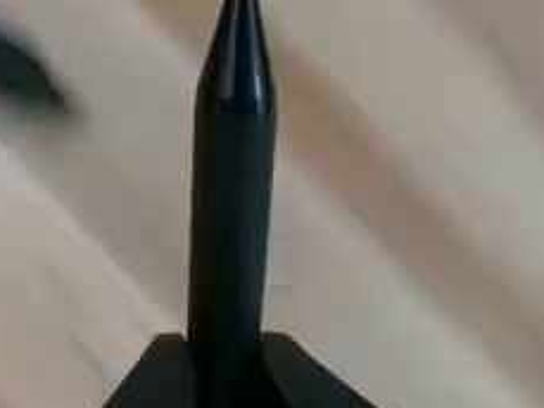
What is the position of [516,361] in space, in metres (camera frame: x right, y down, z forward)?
(0.054, 0.036, 0.183)

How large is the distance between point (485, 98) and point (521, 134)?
0.011 metres

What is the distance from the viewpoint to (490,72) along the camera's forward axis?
177 mm

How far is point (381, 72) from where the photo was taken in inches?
6.86

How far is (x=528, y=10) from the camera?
177 mm

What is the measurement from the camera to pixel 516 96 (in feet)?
0.585

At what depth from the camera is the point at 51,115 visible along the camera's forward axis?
16.6 centimetres

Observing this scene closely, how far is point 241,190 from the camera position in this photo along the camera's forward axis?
0.087m

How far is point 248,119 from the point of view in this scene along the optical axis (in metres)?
0.085

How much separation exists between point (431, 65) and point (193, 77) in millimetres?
51

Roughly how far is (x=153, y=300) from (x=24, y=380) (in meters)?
0.035

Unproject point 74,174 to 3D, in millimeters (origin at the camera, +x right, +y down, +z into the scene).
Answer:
(-44, -7, 168)

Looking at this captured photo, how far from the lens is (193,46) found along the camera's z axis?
0.554 feet

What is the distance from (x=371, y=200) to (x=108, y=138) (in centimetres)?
6.0
